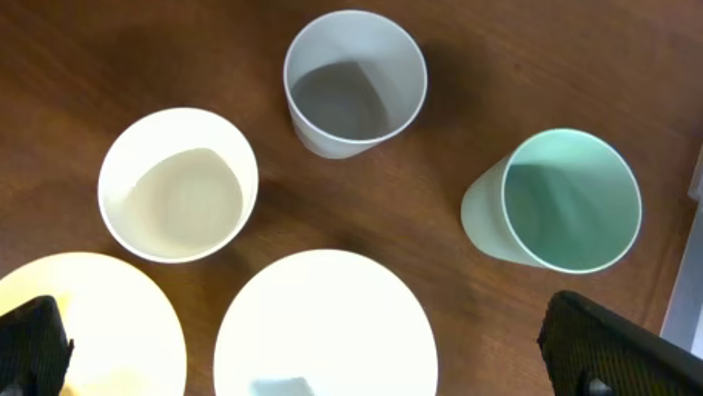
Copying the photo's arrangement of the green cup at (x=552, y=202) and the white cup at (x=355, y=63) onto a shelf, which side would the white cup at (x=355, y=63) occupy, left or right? left
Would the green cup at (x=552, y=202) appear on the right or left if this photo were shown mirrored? left
